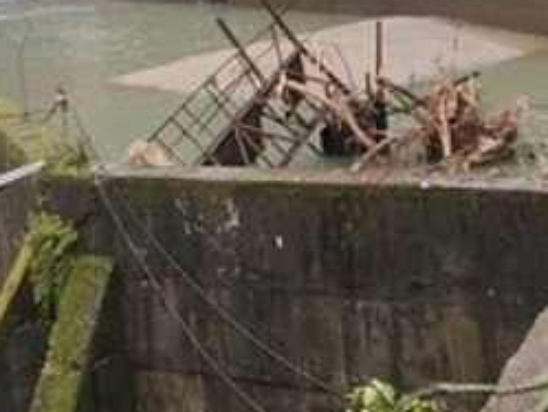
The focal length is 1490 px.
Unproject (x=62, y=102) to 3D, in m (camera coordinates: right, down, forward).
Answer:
(-1.87, -0.93, 13.46)

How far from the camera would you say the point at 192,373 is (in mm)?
11382

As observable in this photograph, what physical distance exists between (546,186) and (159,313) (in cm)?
327

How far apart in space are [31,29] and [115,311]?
25.1 m

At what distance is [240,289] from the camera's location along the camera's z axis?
36.2 feet

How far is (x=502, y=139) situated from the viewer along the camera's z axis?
1283cm

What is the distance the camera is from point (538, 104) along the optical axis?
21.4 metres

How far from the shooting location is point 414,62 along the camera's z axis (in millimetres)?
26580

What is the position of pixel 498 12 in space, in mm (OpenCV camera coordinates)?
(4462, -3846, 29254)

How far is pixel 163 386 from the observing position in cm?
1155

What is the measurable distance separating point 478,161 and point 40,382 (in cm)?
407

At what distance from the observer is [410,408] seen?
25.6ft

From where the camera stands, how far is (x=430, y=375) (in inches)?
405

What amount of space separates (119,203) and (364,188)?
6.83 feet

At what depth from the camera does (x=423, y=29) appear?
2988cm

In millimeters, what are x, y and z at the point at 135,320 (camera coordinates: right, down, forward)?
(-1043, 862, 11541)

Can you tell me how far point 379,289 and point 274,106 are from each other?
23.0 feet

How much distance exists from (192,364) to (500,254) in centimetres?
272
